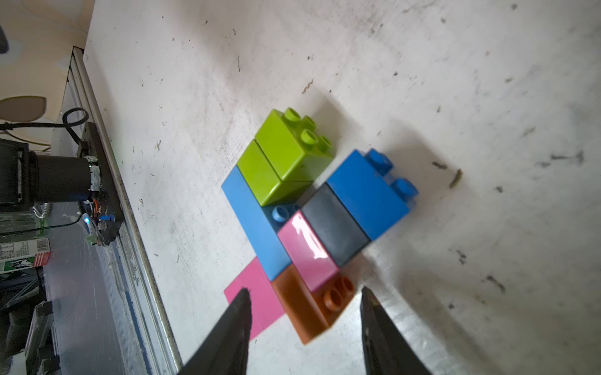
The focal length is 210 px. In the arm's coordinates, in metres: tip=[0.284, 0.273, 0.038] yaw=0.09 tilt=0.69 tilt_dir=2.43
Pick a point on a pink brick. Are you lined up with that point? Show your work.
Pink brick: at (305, 250)
Going straight down, the gripper lands at: (309, 300)
Offset right in the picture ≈ -0.002 m
Offset up in the picture ≈ 0.021 m
Picture right, in the arm's axes = (cos(yaw), sin(yaw)) = (cos(0.09), sin(0.09)) = (0.996, 0.090)
Picture up, in the arm's axes = (-sin(yaw), cos(yaw)) = (-0.090, 0.996)
Move = offset right × picture right + offset up × picture up = -0.002 × (0.996, 0.090) + 0.021 × (-0.090, 0.996) = (-0.004, 0.021) m
Target = tip + move = (0.284, 0.273) + (-0.004, 0.021) = (0.280, 0.294) m
Distance to move = √((-0.004)² + 0.021²) = 0.021 m
Lined up (within 0.02 m)? 0.021 ≥ 0.02, so no
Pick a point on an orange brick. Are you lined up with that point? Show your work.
Orange brick: at (309, 311)
Going straight down, the gripper lands at: (309, 300)
Offset right in the picture ≈ 0.001 m
Offset up in the picture ≈ -0.005 m
Picture right, in the arm's axes = (cos(yaw), sin(yaw)) = (cos(0.09), sin(0.09)) = (0.996, 0.090)
Picture up, in the arm's axes = (-sin(yaw), cos(yaw)) = (-0.090, 0.996)
Move = offset right × picture right + offset up × picture up = 0.001 × (0.996, 0.090) + (-0.005) × (-0.090, 0.996) = (0.001, -0.005) m
Target = tip + move = (0.284, 0.273) + (0.001, -0.005) = (0.285, 0.268) m
Distance to move = √(0.001² + (-0.005)²) = 0.005 m
Lined up (within 0.02 m)? 0.005 < 0.02, so yes
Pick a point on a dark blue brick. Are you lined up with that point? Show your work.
Dark blue brick: at (363, 194)
Going straight down, the gripper lands at: (309, 300)
Offset right in the picture ≈ 0.025 m
Offset up in the picture ≈ 0.046 m
Picture right, in the arm's axes = (cos(yaw), sin(yaw)) = (cos(0.09), sin(0.09)) = (0.996, 0.090)
Picture up, in the arm's axes = (-sin(yaw), cos(yaw)) = (-0.090, 0.996)
Move = offset right × picture right + offset up × picture up = 0.025 × (0.996, 0.090) + 0.046 × (-0.090, 0.996) = (0.021, 0.048) m
Target = tip + move = (0.284, 0.273) + (0.021, 0.048) = (0.305, 0.321) m
Distance to move = √(0.021² + 0.048²) = 0.052 m
Lined up (within 0.02 m)? 0.052 ≥ 0.02, so no
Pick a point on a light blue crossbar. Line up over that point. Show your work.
Light blue crossbar: at (257, 224)
Going straight down, the gripper lands at: (309, 300)
Offset right in the picture ≈ -0.033 m
Offset up in the picture ≈ 0.030 m
Picture right, in the arm's axes = (cos(yaw), sin(yaw)) = (cos(0.09), sin(0.09)) = (0.996, 0.090)
Picture up, in the arm's axes = (-sin(yaw), cos(yaw)) = (-0.090, 0.996)
Move = offset right × picture right + offset up × picture up = -0.033 × (0.996, 0.090) + 0.030 × (-0.090, 0.996) = (-0.036, 0.027) m
Target = tip + move = (0.284, 0.273) + (-0.036, 0.027) = (0.248, 0.300) m
Distance to move = √((-0.036)² + 0.027²) = 0.045 m
Lined up to begin with (within 0.02 m)? 0.045 ≥ 0.02, so no
